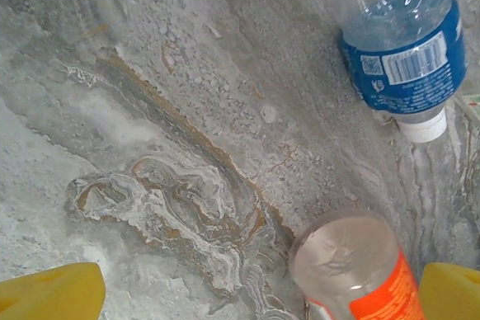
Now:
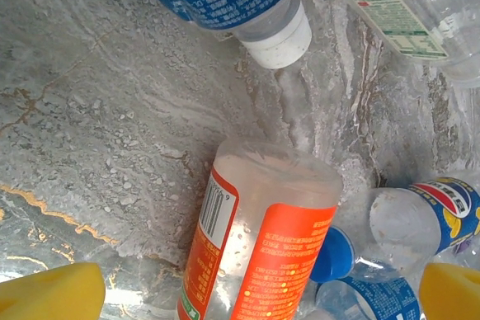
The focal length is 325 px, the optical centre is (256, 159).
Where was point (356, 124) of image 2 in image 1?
[464, 194]
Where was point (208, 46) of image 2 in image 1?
[376, 128]
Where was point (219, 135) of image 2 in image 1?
[377, 188]
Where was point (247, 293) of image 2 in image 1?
hidden
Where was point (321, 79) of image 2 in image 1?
[439, 155]
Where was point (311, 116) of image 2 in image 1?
[433, 183]
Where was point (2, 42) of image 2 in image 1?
[284, 118]
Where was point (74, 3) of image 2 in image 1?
[317, 99]
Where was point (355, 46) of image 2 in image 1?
[461, 134]
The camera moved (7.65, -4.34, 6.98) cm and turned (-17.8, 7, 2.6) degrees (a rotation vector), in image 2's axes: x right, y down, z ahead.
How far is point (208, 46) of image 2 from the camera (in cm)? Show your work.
Match in image 1: (376, 128)
Lens distortion: small
Without the rotation = (376, 128) rotated by (17.8, -7, -2.6) degrees = (336, 18)
Parallax in x = 336 − 208 = 128 px
Pixels from centre = 336 − 256 = 80 px
Depth = (focal length × move right − pixels from centre × move ahead) / parallax = (325 × 7.65 − 80 × 6.98) / 128 = (2486.25 − 558.4) / 128 = 1927.85 / 128 = 15.1 cm
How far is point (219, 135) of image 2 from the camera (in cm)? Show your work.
Match in image 1: (377, 188)
Lens distortion: small
Without the rotation = (377, 188) rotated by (17.8, -7, -2.6) degrees = (334, 82)
Parallax in x = 334 − 219 = 115 px
Pixels from centre = 334 − 256 = 78 px
Depth = (focal length × move right − pixels from centre × move ahead) / parallax = (325 × 7.65 − 78 × 6.98) / 115 = (2486.25 − 544.44) / 115 = 1941.81 / 115 = 16.9 cm
